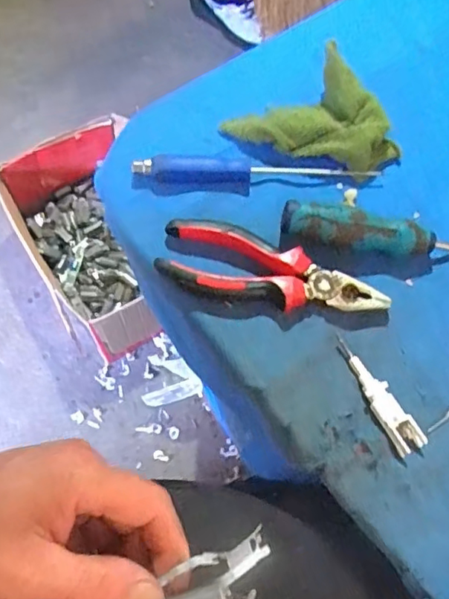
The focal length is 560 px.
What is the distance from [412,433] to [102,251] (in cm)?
83.3

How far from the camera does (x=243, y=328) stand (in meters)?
0.39

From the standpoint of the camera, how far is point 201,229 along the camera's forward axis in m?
0.41

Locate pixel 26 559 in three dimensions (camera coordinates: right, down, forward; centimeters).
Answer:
(-8.5, 11.1, 23.7)

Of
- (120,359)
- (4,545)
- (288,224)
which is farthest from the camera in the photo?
(120,359)

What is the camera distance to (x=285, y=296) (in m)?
0.38

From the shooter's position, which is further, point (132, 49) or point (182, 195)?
point (132, 49)

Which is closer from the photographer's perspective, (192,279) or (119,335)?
(192,279)

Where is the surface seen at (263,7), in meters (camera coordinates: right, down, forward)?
(0.079, -0.594, 1.146)

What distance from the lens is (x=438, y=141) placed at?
1.527 ft

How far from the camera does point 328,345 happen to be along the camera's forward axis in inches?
15.03

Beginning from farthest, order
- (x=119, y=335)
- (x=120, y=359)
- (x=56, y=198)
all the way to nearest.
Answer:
1. (x=56, y=198)
2. (x=120, y=359)
3. (x=119, y=335)

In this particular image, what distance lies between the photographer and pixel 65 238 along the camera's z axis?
109.6 centimetres

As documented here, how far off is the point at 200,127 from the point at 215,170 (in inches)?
3.29

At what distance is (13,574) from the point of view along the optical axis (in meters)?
0.23

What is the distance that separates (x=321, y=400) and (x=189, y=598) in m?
0.15

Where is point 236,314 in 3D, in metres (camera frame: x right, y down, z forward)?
(0.008, 0.011, 0.395)

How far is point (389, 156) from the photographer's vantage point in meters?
0.46

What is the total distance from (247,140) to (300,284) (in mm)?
141

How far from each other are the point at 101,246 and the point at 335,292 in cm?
77.7

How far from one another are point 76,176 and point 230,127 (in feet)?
2.52

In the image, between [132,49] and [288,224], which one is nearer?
[288,224]

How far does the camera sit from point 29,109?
1.36 metres
